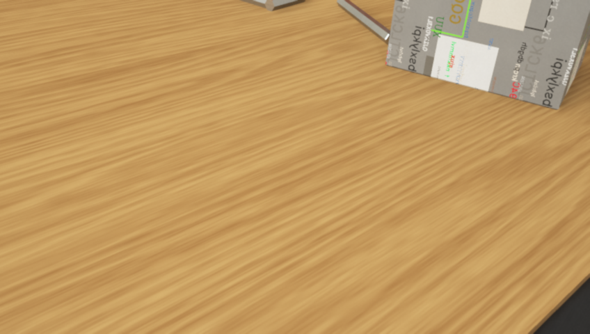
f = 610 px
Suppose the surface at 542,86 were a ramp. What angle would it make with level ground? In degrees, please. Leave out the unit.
90
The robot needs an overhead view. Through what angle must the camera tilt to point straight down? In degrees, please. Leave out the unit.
59
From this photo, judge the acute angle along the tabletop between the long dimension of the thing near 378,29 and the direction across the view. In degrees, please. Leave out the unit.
72
